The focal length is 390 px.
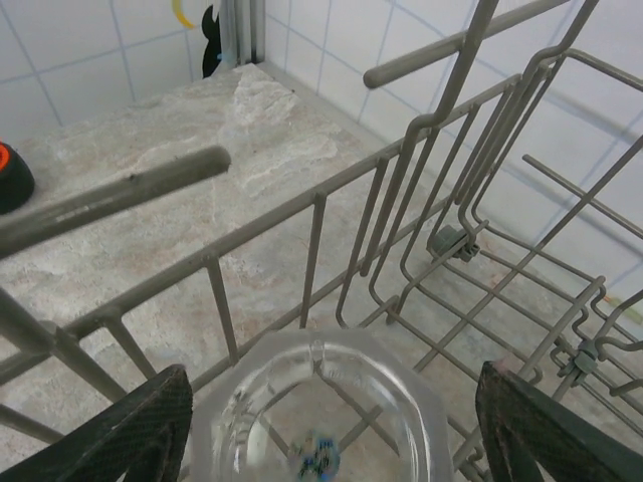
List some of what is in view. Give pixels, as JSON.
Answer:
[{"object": "clear glass", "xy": [301, 372]}]

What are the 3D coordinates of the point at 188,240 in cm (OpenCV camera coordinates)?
(-10.6, -0.1, 30.4)

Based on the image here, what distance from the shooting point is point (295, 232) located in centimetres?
32.2

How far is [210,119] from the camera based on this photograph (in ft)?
1.31

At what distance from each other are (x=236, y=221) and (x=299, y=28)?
26.4 cm

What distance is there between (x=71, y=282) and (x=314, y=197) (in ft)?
0.76

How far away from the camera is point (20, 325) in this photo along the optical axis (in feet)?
0.21

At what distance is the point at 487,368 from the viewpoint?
8.9 cm

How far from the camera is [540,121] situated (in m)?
0.31

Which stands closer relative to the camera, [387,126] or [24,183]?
[24,183]

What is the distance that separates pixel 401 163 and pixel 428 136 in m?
0.01

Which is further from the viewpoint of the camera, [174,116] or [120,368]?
[174,116]

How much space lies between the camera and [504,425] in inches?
3.14

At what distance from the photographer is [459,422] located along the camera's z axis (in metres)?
0.24

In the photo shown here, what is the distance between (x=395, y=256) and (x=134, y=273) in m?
0.20

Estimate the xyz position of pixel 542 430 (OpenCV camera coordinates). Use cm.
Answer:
(3.7, 3.2, 6.6)

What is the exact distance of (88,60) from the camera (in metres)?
0.40

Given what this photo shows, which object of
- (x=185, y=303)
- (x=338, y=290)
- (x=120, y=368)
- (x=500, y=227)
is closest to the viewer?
(x=120, y=368)
